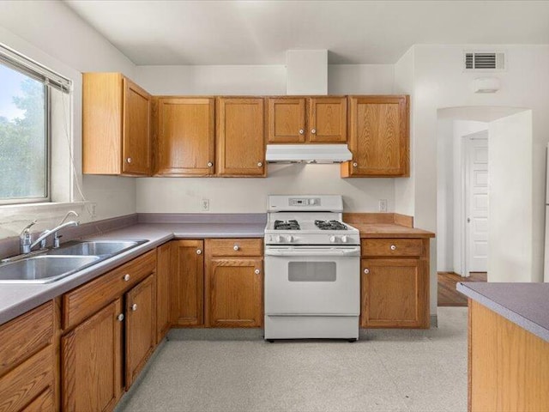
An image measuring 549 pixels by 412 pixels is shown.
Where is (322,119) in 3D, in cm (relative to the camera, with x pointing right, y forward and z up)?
(44, 306, 79)

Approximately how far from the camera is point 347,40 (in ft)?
9.58

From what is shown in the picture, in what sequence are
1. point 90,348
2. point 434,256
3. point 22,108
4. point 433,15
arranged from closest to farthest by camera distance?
point 90,348, point 22,108, point 433,15, point 434,256

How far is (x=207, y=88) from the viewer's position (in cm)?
342

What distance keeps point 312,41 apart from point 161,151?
1.66 meters

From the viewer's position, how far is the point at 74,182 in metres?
2.39

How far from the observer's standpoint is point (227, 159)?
307 cm

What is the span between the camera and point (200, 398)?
78.8 inches

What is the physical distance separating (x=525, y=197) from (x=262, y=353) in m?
2.68

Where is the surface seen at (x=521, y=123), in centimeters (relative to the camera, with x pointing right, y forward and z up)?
(229, 311, 76)

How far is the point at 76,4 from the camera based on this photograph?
233cm

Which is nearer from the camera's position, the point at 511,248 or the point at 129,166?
the point at 129,166

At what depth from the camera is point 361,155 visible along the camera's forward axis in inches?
120

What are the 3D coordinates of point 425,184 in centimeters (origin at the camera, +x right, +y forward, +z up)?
(135, 301, 20)

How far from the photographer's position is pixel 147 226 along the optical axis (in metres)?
3.22

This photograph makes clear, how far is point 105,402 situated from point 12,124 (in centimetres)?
165

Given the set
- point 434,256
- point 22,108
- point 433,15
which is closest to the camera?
point 22,108

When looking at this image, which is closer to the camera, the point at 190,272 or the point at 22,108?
the point at 22,108

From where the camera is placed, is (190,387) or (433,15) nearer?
(190,387)

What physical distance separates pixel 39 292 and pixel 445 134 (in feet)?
17.8

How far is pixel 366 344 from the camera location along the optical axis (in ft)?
8.87

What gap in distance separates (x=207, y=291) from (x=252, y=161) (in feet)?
3.94

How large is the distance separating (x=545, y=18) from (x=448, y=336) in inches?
103
